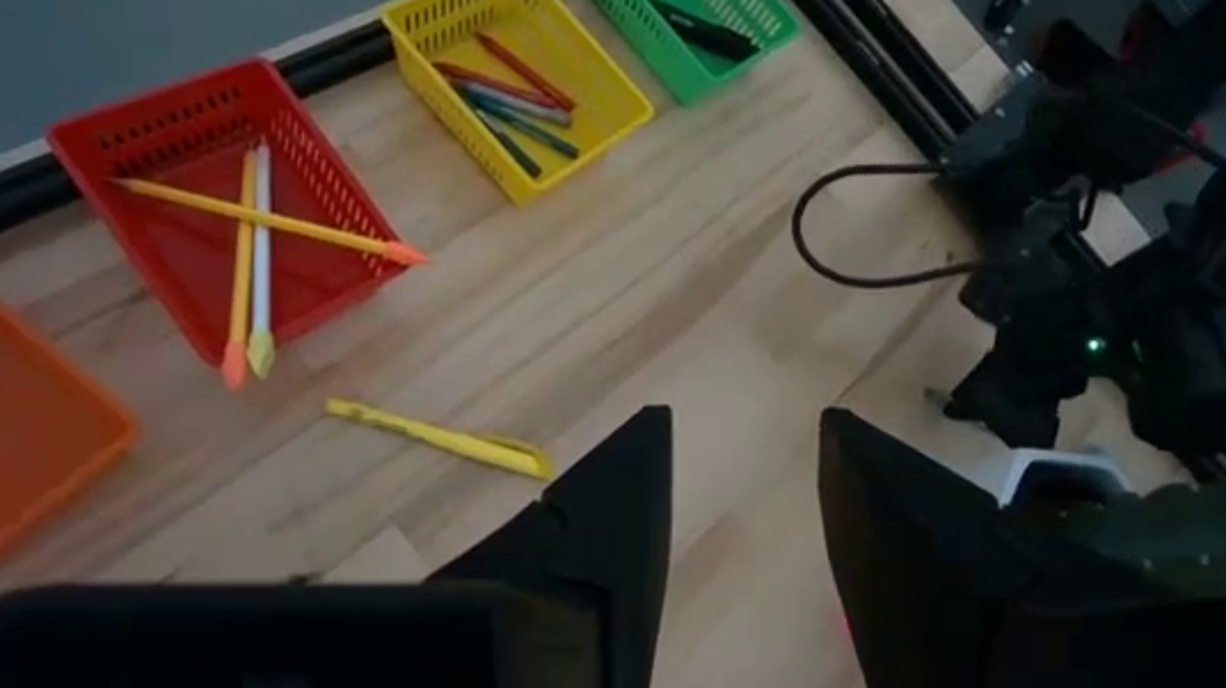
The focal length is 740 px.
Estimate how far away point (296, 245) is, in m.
0.437
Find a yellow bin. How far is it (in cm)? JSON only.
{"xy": [495, 1], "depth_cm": 52.3}
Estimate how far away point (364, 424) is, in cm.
42.6
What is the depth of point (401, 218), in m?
0.474
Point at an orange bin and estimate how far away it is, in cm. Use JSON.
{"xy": [44, 428], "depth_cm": 36.4}
